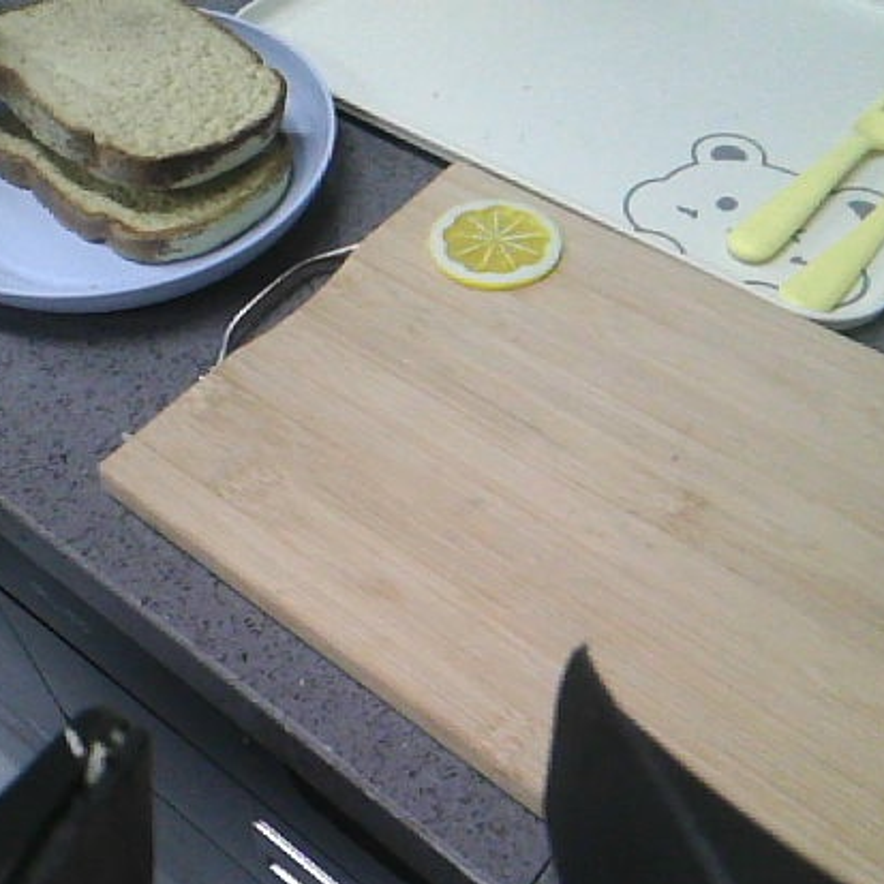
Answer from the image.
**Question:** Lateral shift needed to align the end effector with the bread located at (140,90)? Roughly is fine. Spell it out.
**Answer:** Nine centimetres to the left

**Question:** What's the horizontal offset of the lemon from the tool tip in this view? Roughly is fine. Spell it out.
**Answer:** Seven centimetres to the right

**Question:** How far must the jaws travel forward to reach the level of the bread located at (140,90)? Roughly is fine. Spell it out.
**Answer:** Forty-one centimetres

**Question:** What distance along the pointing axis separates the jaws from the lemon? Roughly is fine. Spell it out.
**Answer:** Thirty-eight centimetres

